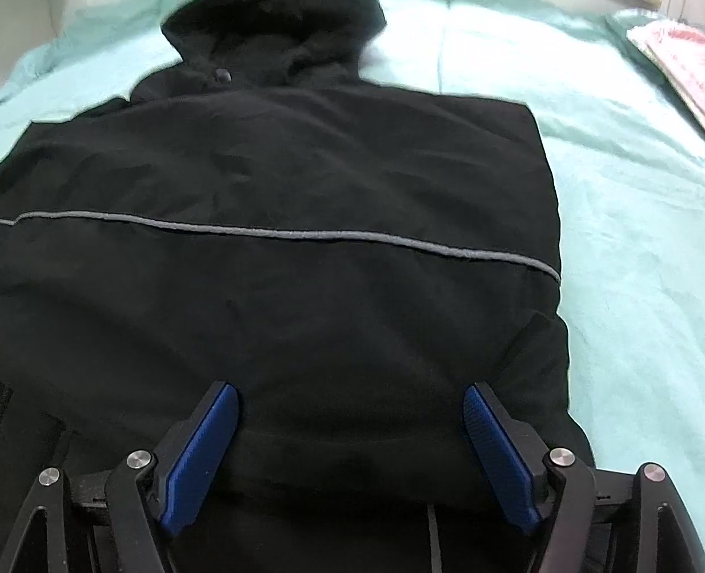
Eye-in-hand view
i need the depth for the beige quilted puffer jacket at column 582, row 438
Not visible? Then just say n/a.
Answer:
n/a
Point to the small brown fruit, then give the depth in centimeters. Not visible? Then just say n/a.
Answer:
n/a
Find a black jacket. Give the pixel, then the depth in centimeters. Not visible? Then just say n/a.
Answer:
column 264, row 235, 14.8 centimetres
